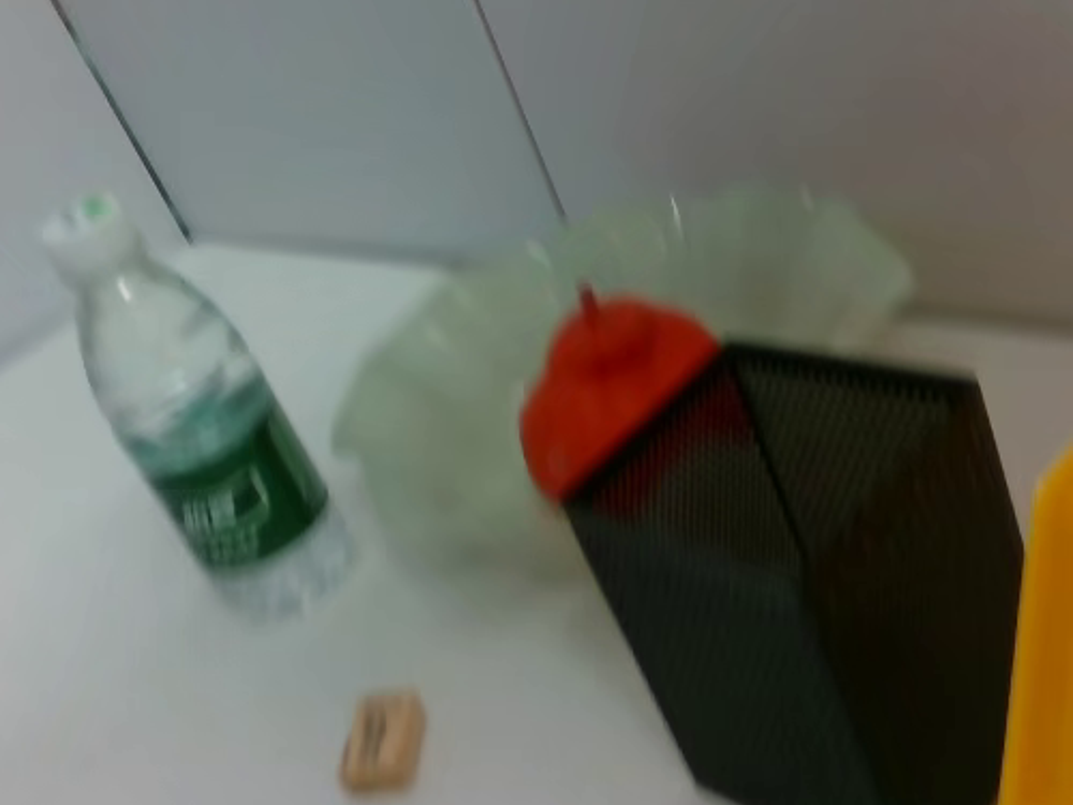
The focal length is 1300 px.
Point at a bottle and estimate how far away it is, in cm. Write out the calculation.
Location: (179, 387)
Edges: (70, 206), (308, 604)
Size in the image = sqrt((308 - 70)^2 + (604 - 206)^2) = 464 px
Physical size: about 18.0 cm
Depth = focal length * physical size / size in the image = 1300 * 18.0 / 464 = 50.4 cm
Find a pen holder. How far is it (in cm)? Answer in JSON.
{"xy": [812, 608], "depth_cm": 26.6}
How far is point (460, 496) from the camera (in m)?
0.495
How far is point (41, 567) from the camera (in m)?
0.633
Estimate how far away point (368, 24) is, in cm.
66.1
